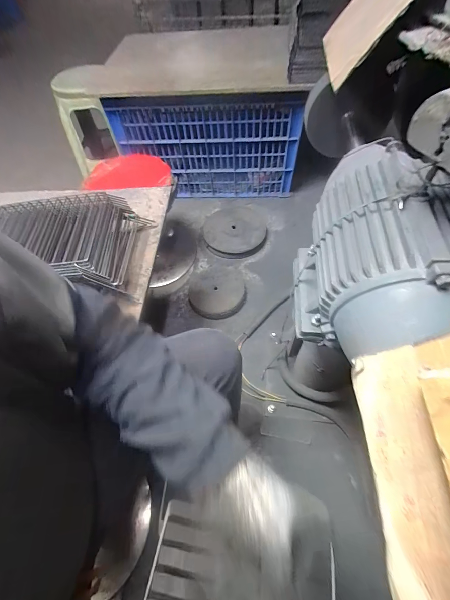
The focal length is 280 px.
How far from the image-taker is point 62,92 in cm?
128.3

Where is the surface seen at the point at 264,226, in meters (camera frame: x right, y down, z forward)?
(0.183, -0.339, 1.301)

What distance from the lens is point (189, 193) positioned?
4.940 feet

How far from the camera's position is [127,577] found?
0.70 m

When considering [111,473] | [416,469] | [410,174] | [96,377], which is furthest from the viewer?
[111,473]

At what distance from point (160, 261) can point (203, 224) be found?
0.942ft

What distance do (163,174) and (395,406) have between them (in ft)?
3.13

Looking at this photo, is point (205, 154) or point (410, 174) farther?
point (205, 154)

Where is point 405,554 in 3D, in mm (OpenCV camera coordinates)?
(119, 168, 185)

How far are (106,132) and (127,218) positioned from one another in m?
1.46

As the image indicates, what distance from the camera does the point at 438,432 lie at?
168 mm

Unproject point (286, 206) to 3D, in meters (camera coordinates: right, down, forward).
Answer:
(0.309, -0.472, 1.422)

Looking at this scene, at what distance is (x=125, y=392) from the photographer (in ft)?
0.99

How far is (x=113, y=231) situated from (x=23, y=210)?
0.579ft

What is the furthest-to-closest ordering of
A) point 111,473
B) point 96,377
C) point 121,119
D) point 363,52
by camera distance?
point 121,119 > point 363,52 > point 111,473 > point 96,377

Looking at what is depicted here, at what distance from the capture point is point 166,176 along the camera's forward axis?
3.107 ft

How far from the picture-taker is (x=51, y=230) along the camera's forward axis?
24.50 inches

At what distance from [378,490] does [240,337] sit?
0.80 metres

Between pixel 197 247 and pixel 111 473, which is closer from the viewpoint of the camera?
pixel 111 473

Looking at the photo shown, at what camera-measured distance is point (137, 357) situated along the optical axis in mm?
313

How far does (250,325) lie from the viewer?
104.2cm

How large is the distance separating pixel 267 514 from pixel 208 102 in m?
1.41

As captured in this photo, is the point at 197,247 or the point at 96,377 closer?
the point at 96,377
